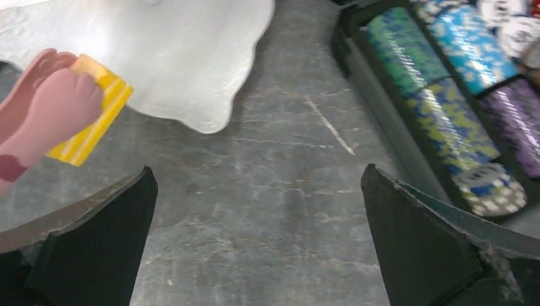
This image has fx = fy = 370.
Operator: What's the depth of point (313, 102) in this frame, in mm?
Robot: The camera is 339 mm from point (313, 102).
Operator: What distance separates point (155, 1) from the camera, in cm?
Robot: Maybe 35.0 cm.
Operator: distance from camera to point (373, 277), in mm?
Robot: It's roughly 304 mm from the lens.
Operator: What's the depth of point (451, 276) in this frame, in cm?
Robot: Point (451, 276) sits about 8.3 cm away.
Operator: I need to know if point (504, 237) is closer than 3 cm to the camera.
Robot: No
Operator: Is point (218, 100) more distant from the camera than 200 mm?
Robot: Yes
